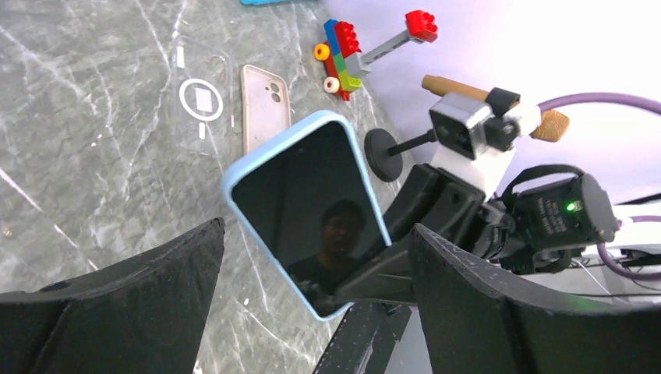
(1) I need to know if point (x=539, y=148) is closer than 60in to the camera. Yes or no?
Solution: Yes.
(2) How far does point (x=121, y=141) lie from the point of view of this shot, in inches?
Solution: Maybe 13.3in.
(3) what is distance of point (x=68, y=185) to the camera
Use inches.
Solution: That's 11.6in.
(4) How far is point (x=291, y=142) from where the picture was taken, in inches?
Solution: Roughly 6.5in.
